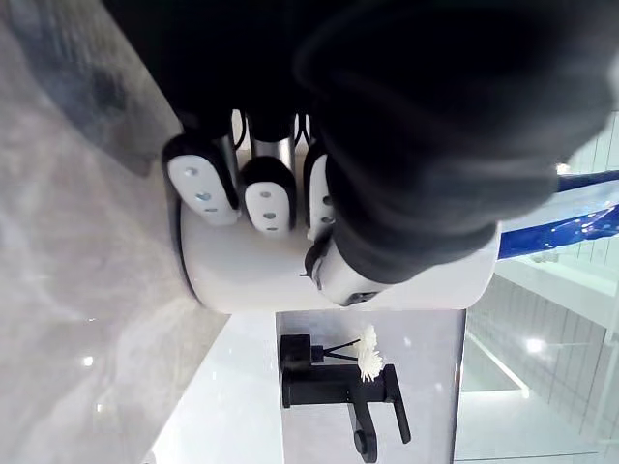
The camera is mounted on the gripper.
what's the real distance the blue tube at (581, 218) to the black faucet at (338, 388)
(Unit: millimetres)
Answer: Roughly 361 millimetres.
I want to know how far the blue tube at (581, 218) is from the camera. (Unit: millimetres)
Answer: Roughly 140 millimetres.
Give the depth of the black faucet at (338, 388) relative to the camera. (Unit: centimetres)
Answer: Roughly 41.4 centimetres.
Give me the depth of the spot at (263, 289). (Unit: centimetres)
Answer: Roughly 14.1 centimetres.
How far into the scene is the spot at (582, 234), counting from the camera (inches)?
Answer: Roughly 5.7 inches.
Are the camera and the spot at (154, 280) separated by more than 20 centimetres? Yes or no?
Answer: No.
